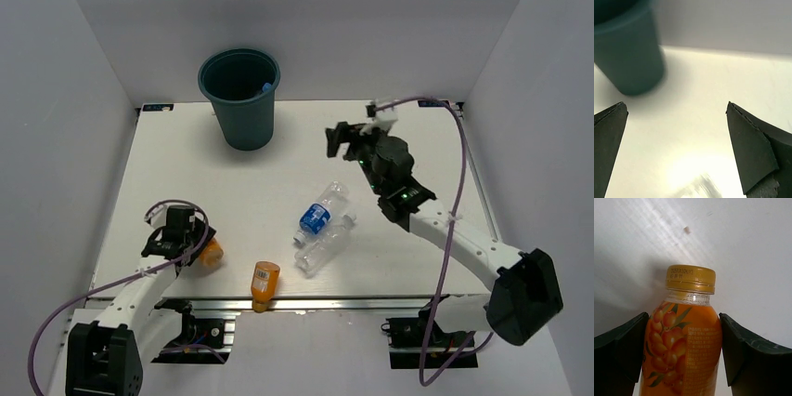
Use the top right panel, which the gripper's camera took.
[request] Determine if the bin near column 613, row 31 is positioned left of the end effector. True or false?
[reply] True.
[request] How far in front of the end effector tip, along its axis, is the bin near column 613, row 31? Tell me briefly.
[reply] Something like 21.4cm.
